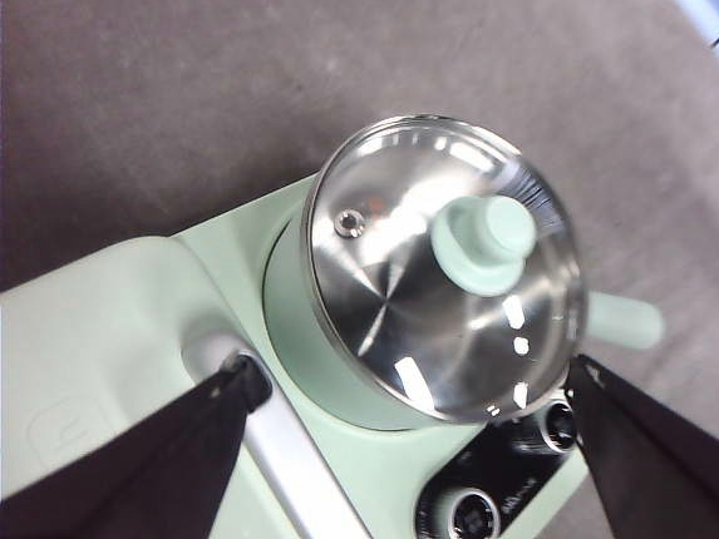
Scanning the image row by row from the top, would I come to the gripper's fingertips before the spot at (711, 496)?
yes
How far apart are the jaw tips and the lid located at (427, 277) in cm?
14.2 centimeters
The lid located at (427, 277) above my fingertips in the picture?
yes
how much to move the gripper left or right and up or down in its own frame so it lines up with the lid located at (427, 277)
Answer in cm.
0.7 centimeters right; 3.9 centimeters down
